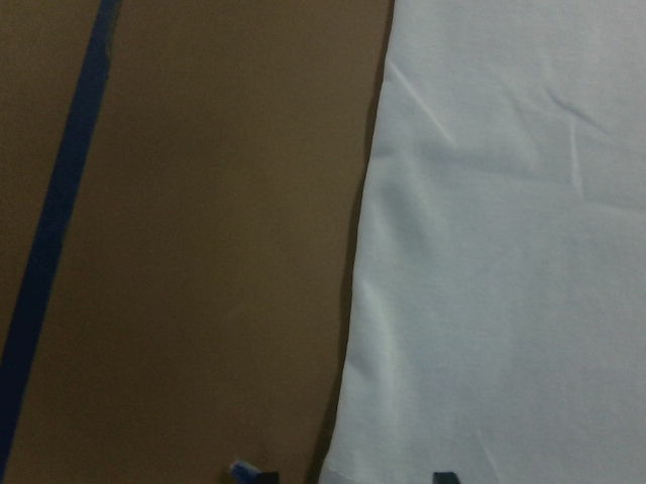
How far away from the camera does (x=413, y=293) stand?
0.558 feet

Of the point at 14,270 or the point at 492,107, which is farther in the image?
the point at 492,107

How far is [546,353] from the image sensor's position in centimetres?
17.1

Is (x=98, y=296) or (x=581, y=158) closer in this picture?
(x=98, y=296)

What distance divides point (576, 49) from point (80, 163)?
0.659 feet

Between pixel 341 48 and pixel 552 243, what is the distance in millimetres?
111

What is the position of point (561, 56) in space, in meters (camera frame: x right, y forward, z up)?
(0.098, 0.193, 0.078)

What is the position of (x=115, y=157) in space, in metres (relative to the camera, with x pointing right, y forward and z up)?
(-0.075, 0.168, 0.031)

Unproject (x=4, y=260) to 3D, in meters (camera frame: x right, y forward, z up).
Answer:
(-0.108, 0.158, -0.005)

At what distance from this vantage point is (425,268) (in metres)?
0.172

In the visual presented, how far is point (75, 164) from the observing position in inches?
6.56

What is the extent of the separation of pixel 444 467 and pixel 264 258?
95 millimetres

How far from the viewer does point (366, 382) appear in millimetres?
163

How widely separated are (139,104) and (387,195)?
0.097 metres

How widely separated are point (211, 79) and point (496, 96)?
0.366 feet

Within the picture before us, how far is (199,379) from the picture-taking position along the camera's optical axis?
0.158 m

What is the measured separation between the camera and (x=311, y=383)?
0.529 feet

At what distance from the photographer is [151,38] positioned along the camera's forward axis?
6.99 inches

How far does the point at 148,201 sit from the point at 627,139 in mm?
188

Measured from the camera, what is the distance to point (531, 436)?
166 mm
